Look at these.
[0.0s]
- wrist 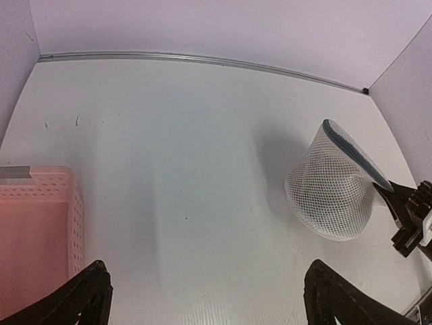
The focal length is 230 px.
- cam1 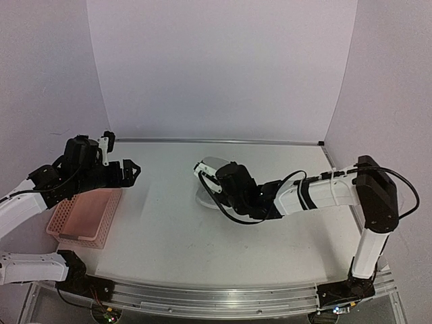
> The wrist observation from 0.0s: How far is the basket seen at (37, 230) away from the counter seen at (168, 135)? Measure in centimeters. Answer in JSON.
{"result_cm": 27.1}
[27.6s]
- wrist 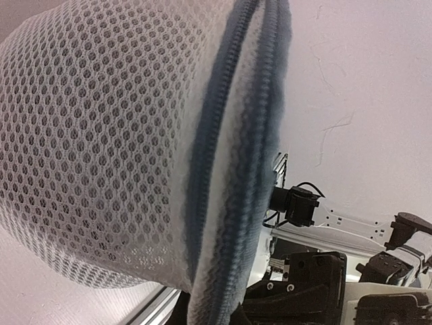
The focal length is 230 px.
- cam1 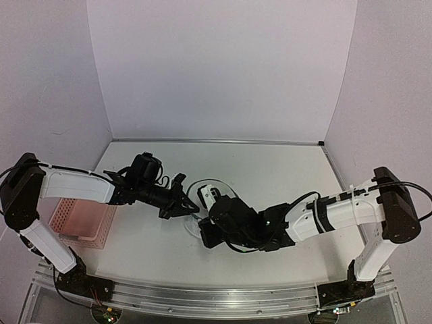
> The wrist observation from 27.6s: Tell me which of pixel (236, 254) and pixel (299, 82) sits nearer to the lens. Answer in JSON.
{"result": "pixel (236, 254)"}
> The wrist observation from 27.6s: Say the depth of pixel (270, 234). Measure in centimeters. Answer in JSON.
{"result_cm": 81.4}
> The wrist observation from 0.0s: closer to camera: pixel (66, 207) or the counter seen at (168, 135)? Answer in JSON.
{"result": "pixel (66, 207)"}
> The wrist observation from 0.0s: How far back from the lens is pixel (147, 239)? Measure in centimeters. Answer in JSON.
{"result_cm": 30.5}
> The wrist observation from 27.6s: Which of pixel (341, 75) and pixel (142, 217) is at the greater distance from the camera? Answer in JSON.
{"result": "pixel (341, 75)"}
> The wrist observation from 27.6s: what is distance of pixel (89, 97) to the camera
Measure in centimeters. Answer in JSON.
{"result_cm": 8.9}
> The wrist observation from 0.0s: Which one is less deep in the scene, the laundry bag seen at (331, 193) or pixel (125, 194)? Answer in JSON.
{"result": "laundry bag seen at (331, 193)"}
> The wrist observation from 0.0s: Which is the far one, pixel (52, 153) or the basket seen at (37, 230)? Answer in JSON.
{"result": "pixel (52, 153)"}
